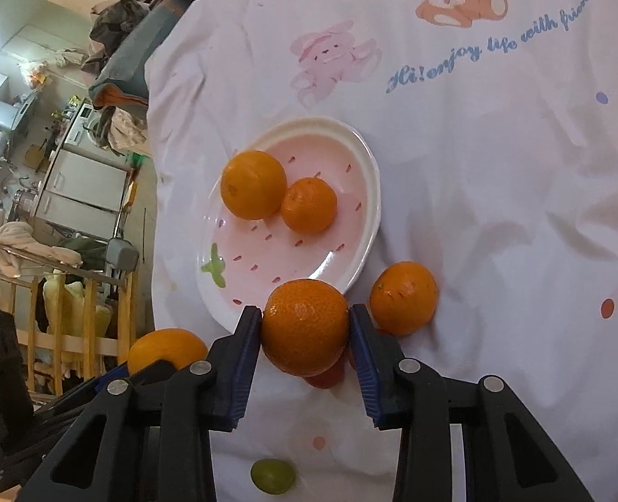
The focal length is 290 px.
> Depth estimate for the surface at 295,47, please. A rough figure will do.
31 cm.
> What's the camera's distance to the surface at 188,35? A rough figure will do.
45 cm.
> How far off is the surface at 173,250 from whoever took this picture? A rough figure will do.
31 cm.
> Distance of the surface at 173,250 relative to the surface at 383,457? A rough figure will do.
30 cm.
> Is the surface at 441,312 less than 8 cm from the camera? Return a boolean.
False
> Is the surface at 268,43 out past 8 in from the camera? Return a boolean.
True
